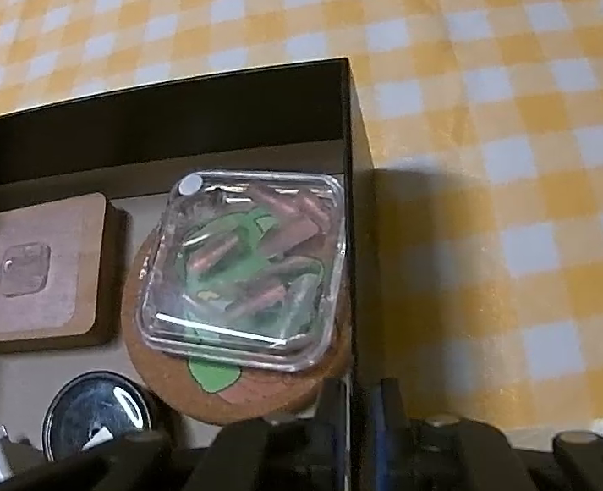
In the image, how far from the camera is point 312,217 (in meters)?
0.233

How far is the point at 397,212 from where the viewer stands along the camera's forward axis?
244 mm

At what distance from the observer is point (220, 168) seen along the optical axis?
249 mm

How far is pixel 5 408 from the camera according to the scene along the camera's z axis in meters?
0.247

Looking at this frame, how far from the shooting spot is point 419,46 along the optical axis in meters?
0.277

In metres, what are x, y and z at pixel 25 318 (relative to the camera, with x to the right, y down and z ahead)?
(-0.116, 0.031, 0.246)

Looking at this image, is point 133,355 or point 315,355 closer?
point 315,355

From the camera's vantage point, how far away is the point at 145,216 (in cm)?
26.8

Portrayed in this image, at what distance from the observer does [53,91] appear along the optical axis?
12.74 inches

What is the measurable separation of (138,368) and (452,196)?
139 millimetres

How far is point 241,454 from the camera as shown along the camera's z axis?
0.083m

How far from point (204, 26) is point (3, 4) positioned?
0.589 ft

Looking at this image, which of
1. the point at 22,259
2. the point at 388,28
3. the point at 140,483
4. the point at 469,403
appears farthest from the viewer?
the point at 388,28

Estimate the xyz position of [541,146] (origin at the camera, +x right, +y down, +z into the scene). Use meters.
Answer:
(0.097, -0.040, 0.242)

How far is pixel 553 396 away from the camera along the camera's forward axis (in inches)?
7.90

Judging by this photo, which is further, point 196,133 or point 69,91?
point 69,91

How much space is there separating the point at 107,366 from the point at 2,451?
58 mm

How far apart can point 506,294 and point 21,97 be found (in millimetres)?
280

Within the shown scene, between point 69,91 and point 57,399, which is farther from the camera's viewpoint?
point 69,91

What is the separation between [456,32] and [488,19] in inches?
0.73

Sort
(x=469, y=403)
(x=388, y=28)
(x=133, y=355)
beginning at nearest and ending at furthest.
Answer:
(x=469, y=403) < (x=133, y=355) < (x=388, y=28)

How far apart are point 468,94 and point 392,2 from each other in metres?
0.069

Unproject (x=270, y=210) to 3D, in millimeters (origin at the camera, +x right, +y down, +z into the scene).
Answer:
(-12, -13, 239)
